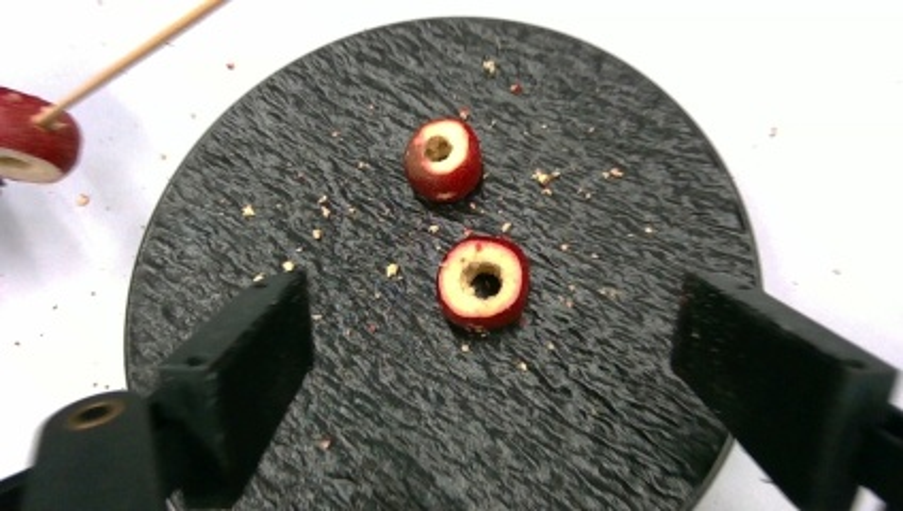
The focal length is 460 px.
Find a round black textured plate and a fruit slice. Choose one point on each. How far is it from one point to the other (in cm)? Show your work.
Round black textured plate: at (539, 420), depth ~ 14.0 cm
Fruit slice: at (484, 269), depth ~ 14.6 cm
Difference across the image ~ 4.9 cm
Depth difference = 14.6 - 14.0 = 0.6 cm
Total distance = sqrt(difference across the image**2 + depth difference**2) = sqrt(4.9**2 + 0.6**2) = 4.9 cm
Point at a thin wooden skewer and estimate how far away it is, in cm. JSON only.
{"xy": [45, 118], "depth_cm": 13.9}
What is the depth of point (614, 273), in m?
0.153
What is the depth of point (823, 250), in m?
0.159
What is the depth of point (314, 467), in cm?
14.2
